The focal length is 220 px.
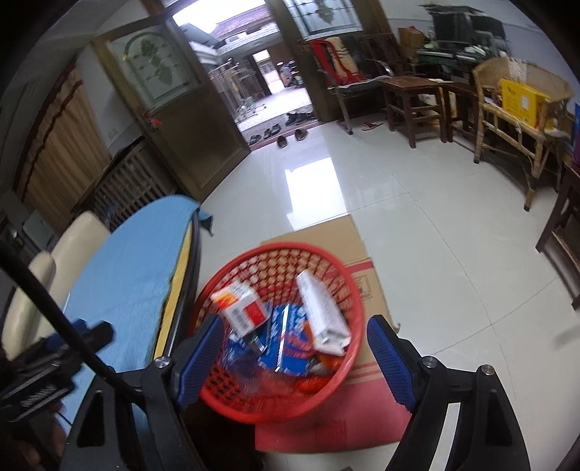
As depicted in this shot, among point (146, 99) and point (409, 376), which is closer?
point (409, 376)

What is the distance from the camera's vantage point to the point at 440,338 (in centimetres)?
61.4

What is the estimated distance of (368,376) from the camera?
0.932 feet

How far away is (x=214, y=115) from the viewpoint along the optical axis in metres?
1.842

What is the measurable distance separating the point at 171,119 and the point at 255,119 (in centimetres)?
260.1

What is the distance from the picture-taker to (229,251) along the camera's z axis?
4.372 feet

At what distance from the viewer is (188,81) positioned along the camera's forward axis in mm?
1466

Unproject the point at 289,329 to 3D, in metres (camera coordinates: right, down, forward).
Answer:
(-0.006, 0.096, 0.274)

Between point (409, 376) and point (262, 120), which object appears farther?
point (262, 120)

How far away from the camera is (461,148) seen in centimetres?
115.9

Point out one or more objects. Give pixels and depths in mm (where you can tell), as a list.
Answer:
- long white box (320,308): 253 mm
- blue cloth (134,261): 420 mm
- wicker chair (508,117)
- red mesh basket (279,250)
- orange-and-white box (241,308): 264 mm

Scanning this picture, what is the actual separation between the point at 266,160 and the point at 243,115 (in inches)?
114.81

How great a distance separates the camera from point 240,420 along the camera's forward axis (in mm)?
184

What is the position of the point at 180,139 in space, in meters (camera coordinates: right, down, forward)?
(-0.996, -1.015, 1.590)

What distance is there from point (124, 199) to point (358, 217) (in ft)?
7.457

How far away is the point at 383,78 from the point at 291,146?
1.129 meters

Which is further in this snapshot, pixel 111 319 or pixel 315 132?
pixel 315 132

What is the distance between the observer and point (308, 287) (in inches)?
11.19
